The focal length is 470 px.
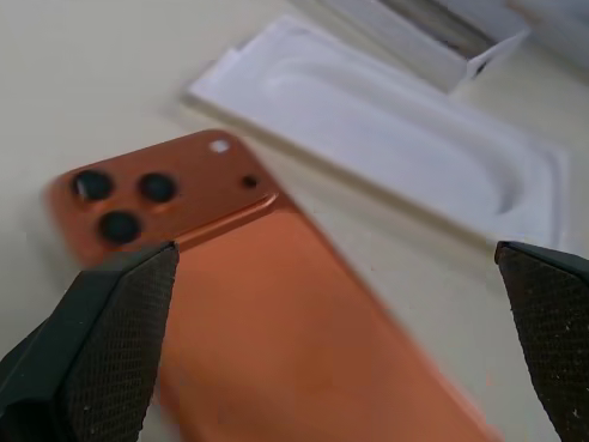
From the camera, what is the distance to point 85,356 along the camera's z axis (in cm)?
6.2

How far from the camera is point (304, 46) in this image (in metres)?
0.261

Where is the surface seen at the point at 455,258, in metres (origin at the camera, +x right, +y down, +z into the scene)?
(0.065, 0.015, 0.191)

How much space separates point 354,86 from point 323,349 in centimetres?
15.3

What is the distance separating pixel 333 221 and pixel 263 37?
0.125 m

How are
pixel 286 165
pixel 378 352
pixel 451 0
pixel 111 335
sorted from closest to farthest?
pixel 111 335 < pixel 378 352 < pixel 286 165 < pixel 451 0

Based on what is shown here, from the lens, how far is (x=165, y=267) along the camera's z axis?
99 millimetres

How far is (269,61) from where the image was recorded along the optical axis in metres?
0.242

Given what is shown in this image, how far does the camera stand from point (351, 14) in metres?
0.290

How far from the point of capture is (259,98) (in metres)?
0.221

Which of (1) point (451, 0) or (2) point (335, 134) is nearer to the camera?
(2) point (335, 134)

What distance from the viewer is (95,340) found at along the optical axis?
2.53 inches

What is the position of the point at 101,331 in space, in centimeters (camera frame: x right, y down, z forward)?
(-2.7, 1.5, 6.6)

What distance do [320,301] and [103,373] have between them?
0.094 metres

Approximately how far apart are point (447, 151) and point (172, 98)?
13.3cm

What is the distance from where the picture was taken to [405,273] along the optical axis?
0.590 feet

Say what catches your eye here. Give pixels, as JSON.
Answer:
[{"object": "phone", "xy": [271, 332]}]

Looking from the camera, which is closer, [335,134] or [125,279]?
[125,279]
